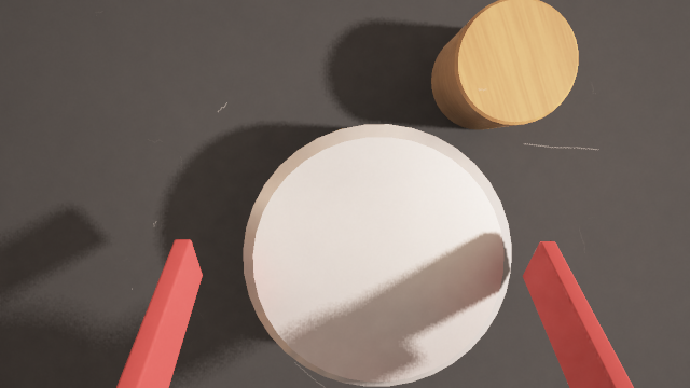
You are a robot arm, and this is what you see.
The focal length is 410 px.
- the can seen at (377, 254) distance from the point at (217, 1): 10.9 centimetres
- less depth (the cylinder seen at (506, 66) vs the point at (217, 1)): the cylinder seen at (506, 66)
- Euclidean the point at (237, 68)–the cylinder seen at (506, 66): 9.4 centimetres
